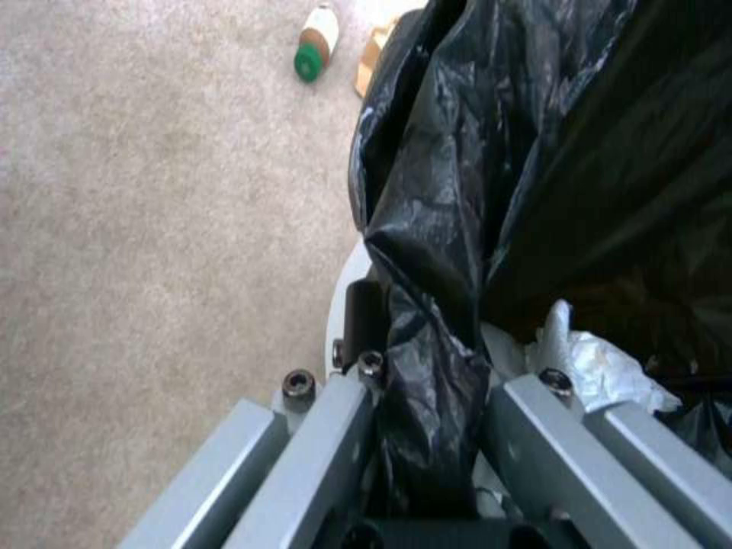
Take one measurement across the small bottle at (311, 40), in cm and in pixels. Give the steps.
Actual span ≈ 5.4 cm
Edge pixels: (299, 36), (334, 48)
Span in pixels = √((334 − 299)² + (48 − 36)²) = 37 px
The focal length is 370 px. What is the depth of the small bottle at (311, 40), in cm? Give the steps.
Distance from the camera = focal length × actual span ÷ span in pixels = 370 × 5.4 ÷ 37 = 54.0 cm
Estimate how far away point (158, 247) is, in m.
0.42
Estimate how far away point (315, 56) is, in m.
0.56
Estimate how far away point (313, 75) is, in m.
0.57
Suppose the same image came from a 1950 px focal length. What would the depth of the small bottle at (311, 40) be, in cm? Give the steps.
Distance from the camera = focal length × actual span ÷ span in pixels = 1950 × 5.4 ÷ 37 = 284.6 cm
